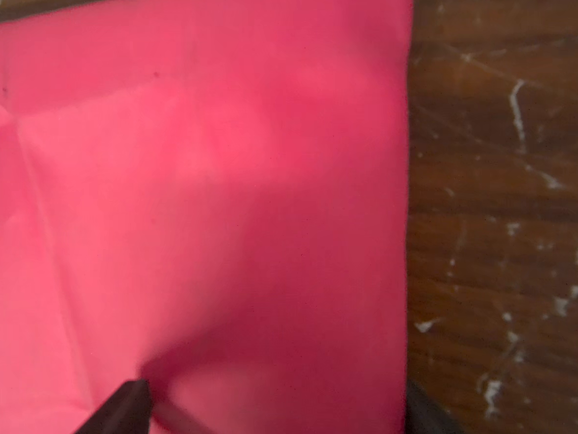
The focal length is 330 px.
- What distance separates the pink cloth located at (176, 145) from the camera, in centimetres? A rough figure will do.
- 8 cm
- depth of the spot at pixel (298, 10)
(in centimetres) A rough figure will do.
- 8 cm
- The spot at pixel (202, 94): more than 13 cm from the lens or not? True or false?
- False
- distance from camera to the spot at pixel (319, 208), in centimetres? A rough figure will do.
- 8 cm
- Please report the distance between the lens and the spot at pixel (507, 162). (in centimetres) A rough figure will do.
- 9 cm
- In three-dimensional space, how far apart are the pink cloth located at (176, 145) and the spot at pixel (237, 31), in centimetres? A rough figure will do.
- 3 cm
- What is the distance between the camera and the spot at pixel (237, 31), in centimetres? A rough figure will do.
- 8 cm
